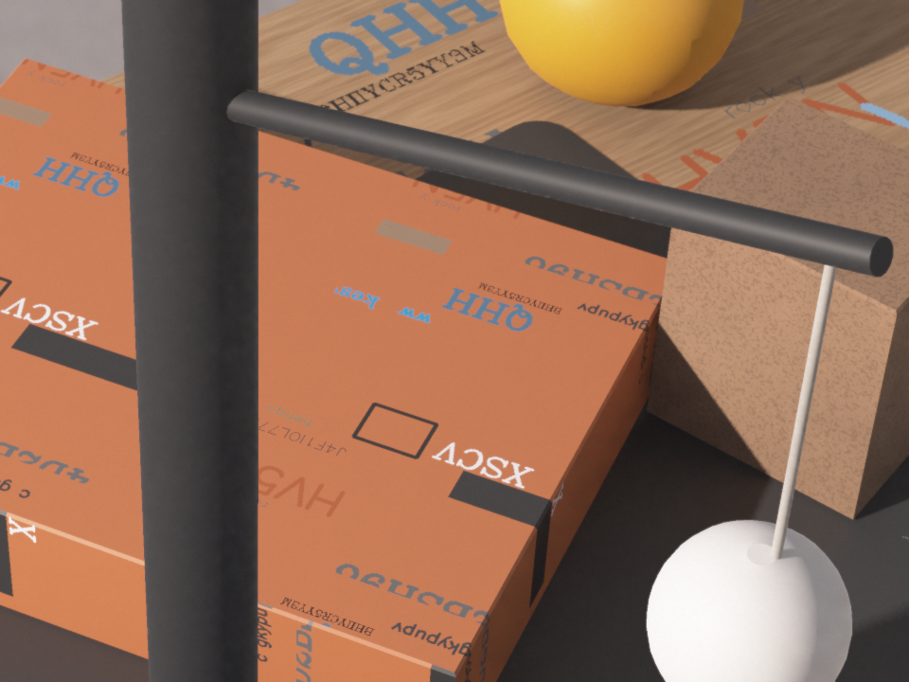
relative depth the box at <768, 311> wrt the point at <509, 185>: 12.5 inches
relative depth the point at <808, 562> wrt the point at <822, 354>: -12.0 inches
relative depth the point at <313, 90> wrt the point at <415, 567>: 7.9 inches
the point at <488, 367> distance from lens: 31.2 inches
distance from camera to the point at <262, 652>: 29.0 inches
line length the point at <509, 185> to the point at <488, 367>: 12.9 inches
